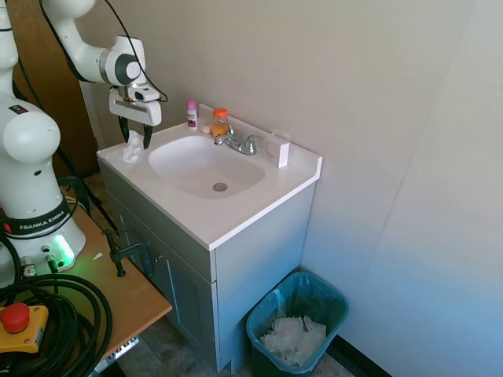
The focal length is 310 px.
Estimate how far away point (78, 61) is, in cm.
84.1
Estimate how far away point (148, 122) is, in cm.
99.8
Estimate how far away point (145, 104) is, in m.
0.96
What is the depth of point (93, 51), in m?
0.84
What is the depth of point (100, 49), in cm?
85.3
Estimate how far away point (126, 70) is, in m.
0.85
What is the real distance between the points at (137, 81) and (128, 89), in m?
0.04
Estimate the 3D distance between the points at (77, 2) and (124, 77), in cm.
22.1
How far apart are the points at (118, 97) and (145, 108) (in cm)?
11.2
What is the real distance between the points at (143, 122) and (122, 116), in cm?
9.5
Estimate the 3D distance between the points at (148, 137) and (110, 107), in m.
0.16
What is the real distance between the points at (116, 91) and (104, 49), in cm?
19.0
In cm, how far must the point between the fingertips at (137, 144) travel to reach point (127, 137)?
4.3
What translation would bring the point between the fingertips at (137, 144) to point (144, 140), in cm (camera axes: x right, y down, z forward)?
3.9, -0.5, -3.8
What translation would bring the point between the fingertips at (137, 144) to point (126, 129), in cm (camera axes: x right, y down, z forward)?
-3.2, -5.1, -1.2
